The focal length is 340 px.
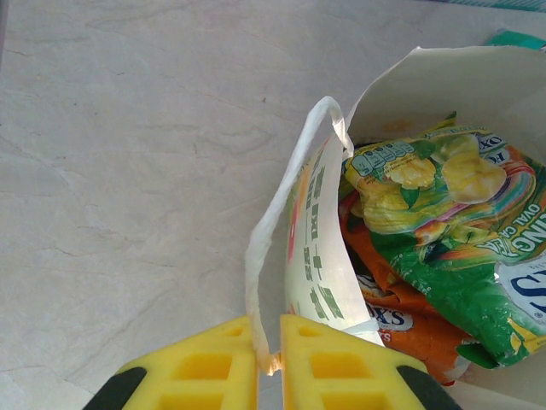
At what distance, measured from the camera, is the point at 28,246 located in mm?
350

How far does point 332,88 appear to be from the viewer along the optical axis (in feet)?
1.52

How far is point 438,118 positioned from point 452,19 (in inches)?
16.33

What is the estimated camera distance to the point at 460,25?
537 millimetres

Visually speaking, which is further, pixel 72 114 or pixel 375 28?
pixel 375 28

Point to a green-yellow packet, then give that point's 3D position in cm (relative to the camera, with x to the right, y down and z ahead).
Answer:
[444,213], at (9.3, 0.4, 17.6)

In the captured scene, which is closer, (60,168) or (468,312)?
(468,312)

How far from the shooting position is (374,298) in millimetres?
185

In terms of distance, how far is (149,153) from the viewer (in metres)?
0.40

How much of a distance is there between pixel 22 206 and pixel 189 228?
180 millimetres

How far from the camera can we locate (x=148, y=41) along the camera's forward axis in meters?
0.43

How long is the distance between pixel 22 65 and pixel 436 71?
1.475ft

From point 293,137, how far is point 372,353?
0.39 meters

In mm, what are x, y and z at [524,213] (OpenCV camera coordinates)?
(140, 4, 182)

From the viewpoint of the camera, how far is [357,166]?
0.18 metres

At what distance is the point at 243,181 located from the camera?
409 mm

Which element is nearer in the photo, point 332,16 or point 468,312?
point 468,312

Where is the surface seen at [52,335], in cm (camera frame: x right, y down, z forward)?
(-21.8, 13.0, 33.4)
